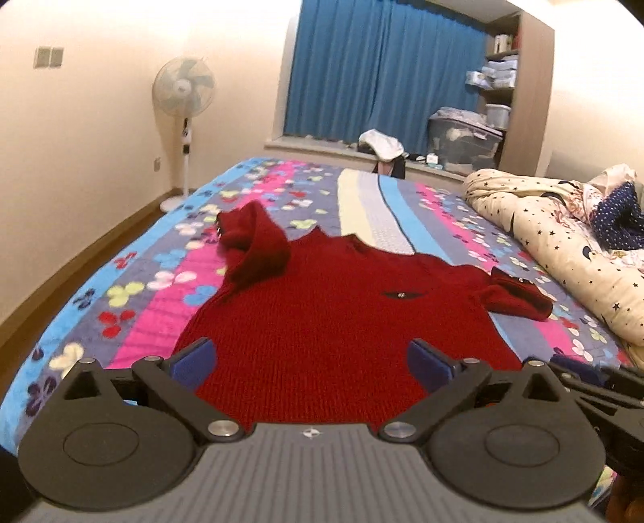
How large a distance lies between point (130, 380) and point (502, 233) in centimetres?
140.6

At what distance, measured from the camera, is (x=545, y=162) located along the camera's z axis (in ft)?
6.387

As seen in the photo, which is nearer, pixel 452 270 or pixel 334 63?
pixel 452 270

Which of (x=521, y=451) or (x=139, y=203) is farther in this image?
(x=139, y=203)

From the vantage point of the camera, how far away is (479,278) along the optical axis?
0.609 metres

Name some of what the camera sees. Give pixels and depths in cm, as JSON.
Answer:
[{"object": "striped floral cover", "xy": [170, 289], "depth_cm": 45.8}, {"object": "standing fan", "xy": [182, 93], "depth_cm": 159.5}, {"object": "small dark red knit sweater", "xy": [323, 306], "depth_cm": 46.7}, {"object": "rolled cream star-print quilt", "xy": [564, 250], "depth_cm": 76.1}]

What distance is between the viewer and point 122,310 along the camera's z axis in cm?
38.7

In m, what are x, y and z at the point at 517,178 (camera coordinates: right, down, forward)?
(1.051, -0.469, 1.234)

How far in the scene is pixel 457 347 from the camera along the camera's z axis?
412 millimetres

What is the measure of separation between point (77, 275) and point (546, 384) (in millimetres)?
1727

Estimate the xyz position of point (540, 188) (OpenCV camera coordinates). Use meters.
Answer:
(1.116, -0.396, 1.125)

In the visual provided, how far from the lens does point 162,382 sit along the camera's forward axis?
7.6 centimetres

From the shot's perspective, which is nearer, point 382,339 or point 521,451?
point 521,451

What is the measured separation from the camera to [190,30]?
163.3 centimetres

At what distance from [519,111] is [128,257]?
2814mm

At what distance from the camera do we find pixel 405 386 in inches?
13.37

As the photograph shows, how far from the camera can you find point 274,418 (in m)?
0.282

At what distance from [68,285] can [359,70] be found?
111.60 inches
